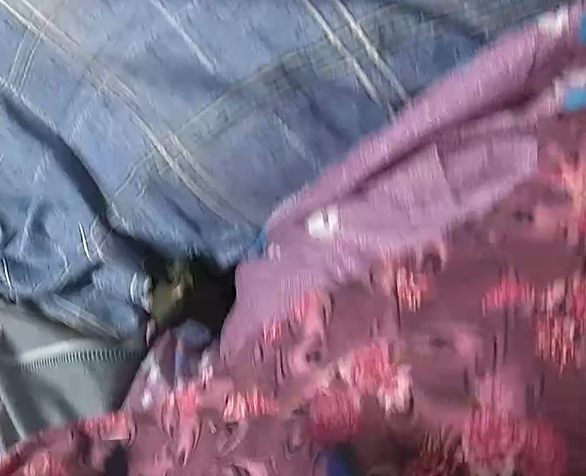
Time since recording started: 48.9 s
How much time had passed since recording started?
48.9 s
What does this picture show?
It is a blurry close-up of crumpled fabrics, with a blue plaid cloth beside a dark red floral one that has a plain pinkish-purple underside, and a bit of grey material at the left edge.
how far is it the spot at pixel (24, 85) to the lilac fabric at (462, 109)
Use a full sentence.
The spot at pixel (24, 85) and the lilac fabric at (462, 109) are 320 mm apart.
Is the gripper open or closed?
Can't tell; no gripper is clearly visible.
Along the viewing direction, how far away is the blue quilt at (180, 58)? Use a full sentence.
Relative to the camera, the blue quilt at (180, 58) sits at a depth of 257 mm.
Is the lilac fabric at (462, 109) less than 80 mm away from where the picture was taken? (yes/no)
no
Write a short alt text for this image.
Blurry close-up of blue plaid fabric next to dark red floral fabric.
